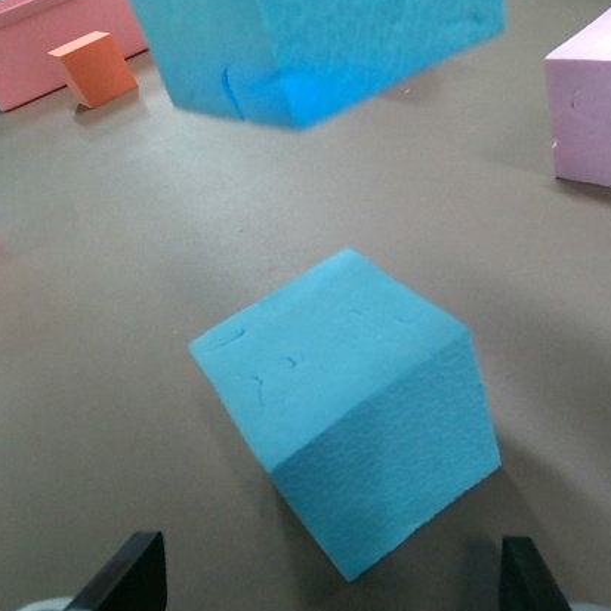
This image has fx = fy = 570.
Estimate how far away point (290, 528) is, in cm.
18.9
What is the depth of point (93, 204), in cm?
45.3
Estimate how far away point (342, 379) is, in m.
0.145
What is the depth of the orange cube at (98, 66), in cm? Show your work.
Real size ≈ 7.3 cm
Opposite edges: (66, 83), (121, 54)
Size in the image = √((121 − 66)² + (83 − 54)²) = 62 px
Depth = focal length × real size / size in the image = 570 × 7.3 / 62 = 67.1 cm
